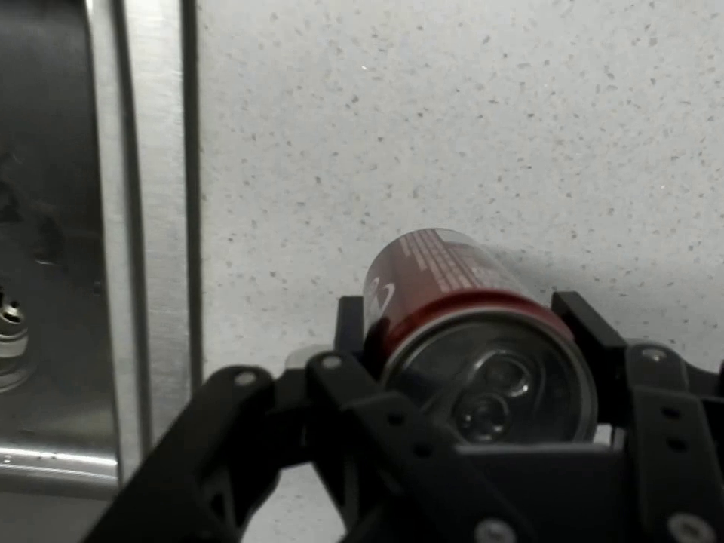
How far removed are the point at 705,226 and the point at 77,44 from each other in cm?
38.8

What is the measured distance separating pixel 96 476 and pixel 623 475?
15.68 inches

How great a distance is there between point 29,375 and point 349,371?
406 millimetres

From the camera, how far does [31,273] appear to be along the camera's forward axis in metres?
0.411

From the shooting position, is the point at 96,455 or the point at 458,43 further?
the point at 96,455

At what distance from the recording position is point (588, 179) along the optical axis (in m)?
0.269

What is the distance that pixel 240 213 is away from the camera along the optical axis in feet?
0.895

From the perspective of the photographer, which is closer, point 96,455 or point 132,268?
point 132,268

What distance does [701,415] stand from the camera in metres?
0.097

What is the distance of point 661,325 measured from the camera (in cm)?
28.7

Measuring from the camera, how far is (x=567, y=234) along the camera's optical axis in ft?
0.905

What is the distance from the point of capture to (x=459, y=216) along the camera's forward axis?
10.79 inches

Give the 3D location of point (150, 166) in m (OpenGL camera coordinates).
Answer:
(-0.097, 0.048, -0.252)

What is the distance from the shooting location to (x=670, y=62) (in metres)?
0.255

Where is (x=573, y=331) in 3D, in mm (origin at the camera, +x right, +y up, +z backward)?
(57, -16, -151)

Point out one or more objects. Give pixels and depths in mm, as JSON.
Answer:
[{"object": "white speckled table", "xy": [292, 151], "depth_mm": 266}]

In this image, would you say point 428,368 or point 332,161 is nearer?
point 428,368

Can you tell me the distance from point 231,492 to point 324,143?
0.633 feet
